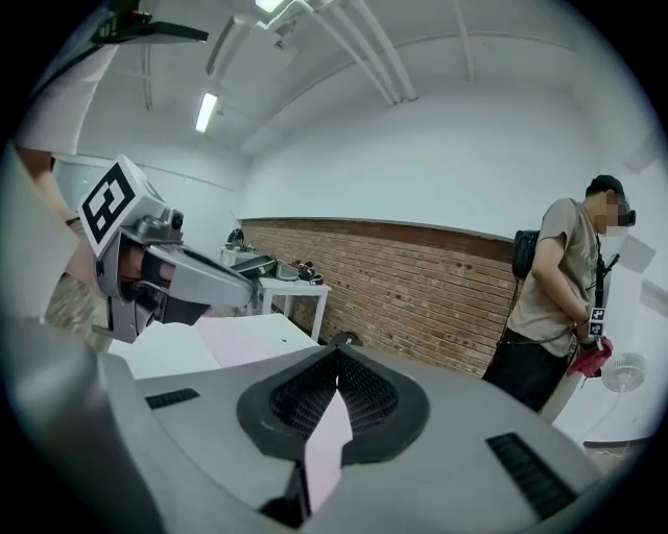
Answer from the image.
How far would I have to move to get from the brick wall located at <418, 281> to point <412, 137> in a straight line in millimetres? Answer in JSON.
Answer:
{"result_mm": 1223}
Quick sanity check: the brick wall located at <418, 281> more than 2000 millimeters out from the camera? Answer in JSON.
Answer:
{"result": false}
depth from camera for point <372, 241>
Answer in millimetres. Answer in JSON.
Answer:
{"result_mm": 1380}
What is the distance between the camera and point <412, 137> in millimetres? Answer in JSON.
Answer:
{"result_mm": 1031}
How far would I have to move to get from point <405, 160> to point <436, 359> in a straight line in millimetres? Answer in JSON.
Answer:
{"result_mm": 1597}
